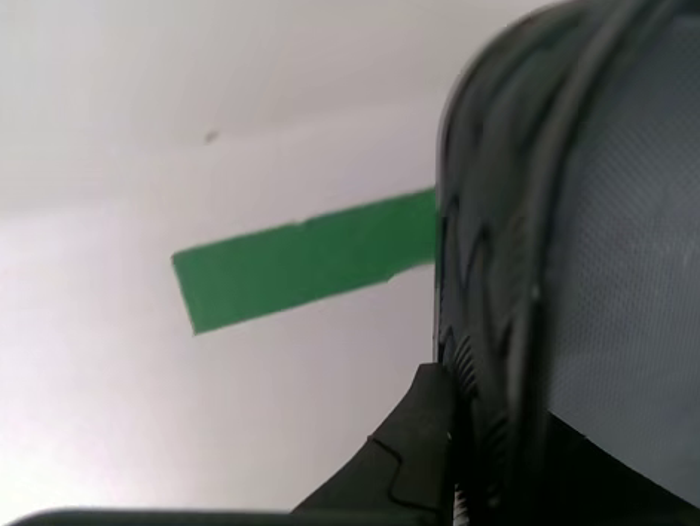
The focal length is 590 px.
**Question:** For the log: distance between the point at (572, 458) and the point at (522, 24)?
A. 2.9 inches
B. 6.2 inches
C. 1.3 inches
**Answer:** B

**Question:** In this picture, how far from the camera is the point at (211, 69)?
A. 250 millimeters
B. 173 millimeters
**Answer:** B

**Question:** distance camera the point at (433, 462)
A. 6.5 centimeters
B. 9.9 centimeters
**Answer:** A

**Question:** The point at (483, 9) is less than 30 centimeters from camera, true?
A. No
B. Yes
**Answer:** B

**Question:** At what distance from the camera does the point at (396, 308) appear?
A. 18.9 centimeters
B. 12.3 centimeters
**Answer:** A

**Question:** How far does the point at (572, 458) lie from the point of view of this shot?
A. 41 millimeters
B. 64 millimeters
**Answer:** B

